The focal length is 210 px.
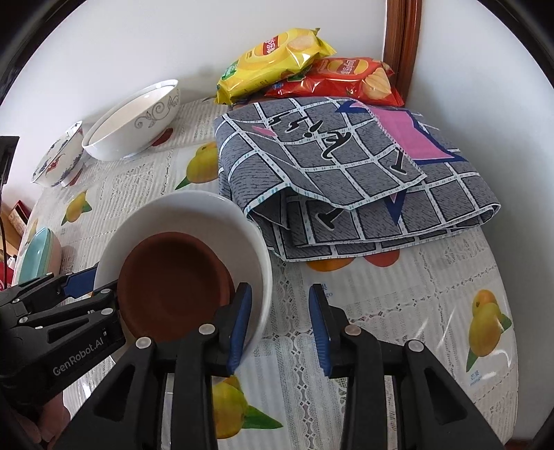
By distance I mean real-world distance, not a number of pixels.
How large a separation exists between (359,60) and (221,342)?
0.376 m

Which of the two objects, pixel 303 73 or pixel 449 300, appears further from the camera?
pixel 303 73

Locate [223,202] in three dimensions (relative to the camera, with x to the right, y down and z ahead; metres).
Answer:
(-0.034, -0.020, 0.122)

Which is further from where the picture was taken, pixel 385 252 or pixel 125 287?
pixel 385 252

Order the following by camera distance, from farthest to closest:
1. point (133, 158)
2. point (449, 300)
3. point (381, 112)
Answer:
point (133, 158), point (381, 112), point (449, 300)

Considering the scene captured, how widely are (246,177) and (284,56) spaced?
0.224 meters

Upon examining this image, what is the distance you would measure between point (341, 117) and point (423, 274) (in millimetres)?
170

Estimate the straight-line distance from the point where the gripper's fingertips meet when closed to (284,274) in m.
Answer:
0.032

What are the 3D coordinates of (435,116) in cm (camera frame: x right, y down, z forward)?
(31.1, -24.1, 29.4)

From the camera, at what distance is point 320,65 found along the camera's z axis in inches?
9.60

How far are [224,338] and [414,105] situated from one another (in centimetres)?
53.2

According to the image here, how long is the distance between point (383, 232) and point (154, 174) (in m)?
0.266

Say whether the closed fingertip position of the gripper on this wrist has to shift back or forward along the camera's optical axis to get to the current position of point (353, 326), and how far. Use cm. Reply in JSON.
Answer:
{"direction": "back", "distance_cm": 5.1}

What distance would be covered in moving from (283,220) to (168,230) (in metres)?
0.084

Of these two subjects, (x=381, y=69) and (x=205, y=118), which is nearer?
(x=381, y=69)

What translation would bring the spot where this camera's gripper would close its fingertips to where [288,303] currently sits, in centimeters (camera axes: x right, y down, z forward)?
(0.4, 1.2, 2.1)

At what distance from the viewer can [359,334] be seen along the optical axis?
0.073 metres

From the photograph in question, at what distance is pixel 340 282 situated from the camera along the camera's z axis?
6.07 inches

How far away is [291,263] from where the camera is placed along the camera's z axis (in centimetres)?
16.2

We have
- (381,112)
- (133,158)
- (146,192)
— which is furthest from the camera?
(133,158)

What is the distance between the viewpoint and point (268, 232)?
0.150 metres

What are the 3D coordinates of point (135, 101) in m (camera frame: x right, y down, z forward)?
(-0.291, -0.269, 0.287)

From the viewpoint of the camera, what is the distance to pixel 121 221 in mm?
201

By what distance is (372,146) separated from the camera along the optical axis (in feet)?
0.602

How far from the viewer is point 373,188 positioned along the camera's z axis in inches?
6.14

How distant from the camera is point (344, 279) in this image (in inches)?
6.10

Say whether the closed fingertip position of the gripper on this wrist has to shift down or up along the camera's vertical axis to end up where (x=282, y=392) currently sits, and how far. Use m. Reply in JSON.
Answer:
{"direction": "down", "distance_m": 0.071}
